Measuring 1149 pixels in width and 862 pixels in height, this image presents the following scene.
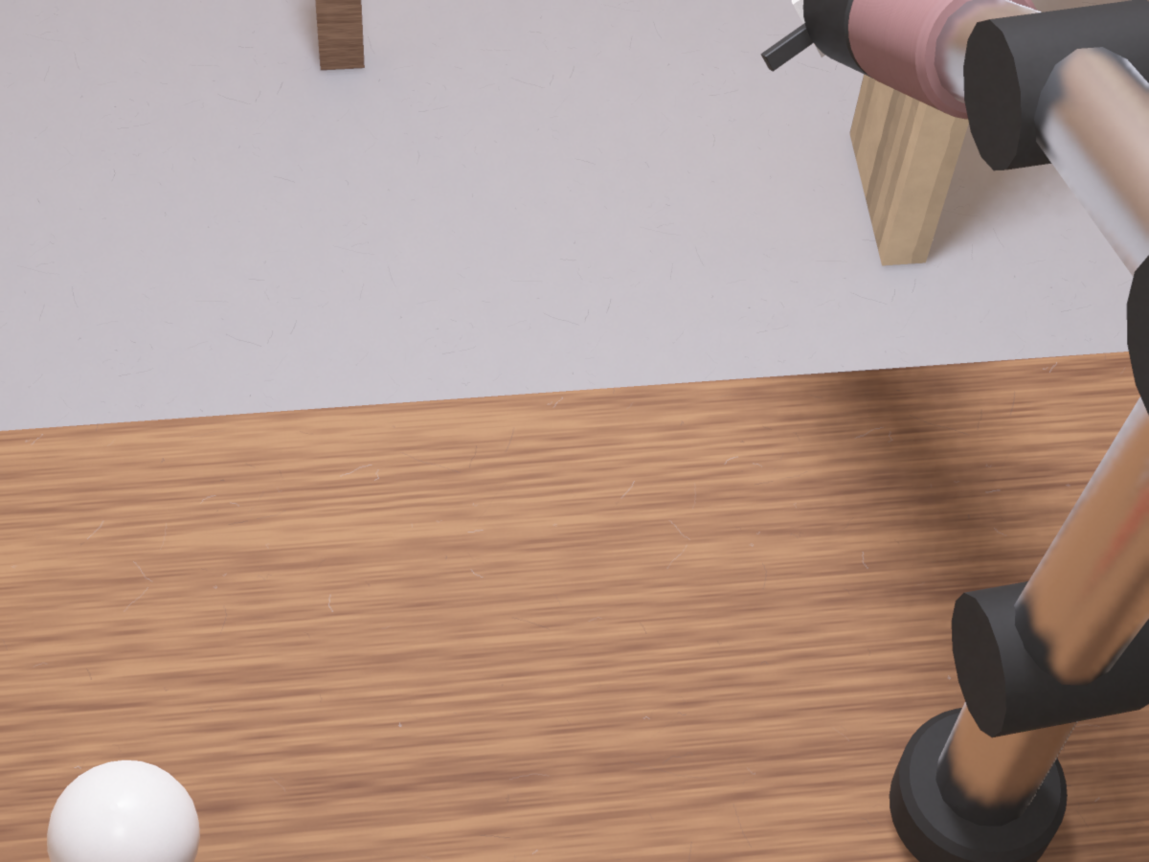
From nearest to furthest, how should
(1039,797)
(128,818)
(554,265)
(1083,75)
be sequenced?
(1083,75), (128,818), (1039,797), (554,265)

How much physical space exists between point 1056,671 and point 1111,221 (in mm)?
202

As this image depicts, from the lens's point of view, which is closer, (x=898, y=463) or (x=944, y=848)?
(x=944, y=848)

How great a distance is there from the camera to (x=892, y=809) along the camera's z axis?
1003 mm

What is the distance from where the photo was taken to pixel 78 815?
924mm

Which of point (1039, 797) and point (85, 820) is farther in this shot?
point (1039, 797)

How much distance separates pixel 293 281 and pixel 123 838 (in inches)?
54.63

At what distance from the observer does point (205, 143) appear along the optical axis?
7.736ft

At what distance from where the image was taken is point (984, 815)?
963 mm

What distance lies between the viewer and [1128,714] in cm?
104.6

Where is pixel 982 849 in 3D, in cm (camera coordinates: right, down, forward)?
(18.5, 18.9, 96.6)

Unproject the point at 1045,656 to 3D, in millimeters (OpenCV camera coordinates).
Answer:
(184, 88, 835)

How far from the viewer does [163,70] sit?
241.3 centimetres

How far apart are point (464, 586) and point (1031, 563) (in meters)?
0.289

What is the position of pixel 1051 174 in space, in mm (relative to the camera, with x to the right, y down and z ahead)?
(535, -287, 2394)

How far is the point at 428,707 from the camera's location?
1.029 m

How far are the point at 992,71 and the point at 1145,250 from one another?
0.515 feet

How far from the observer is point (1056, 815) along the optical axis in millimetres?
978

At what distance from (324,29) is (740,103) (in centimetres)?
47.6

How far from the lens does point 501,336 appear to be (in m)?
2.236

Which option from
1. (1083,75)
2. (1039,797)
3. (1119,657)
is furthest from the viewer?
(1039,797)

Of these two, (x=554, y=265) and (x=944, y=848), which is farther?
(x=554, y=265)

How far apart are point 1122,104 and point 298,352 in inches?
60.23
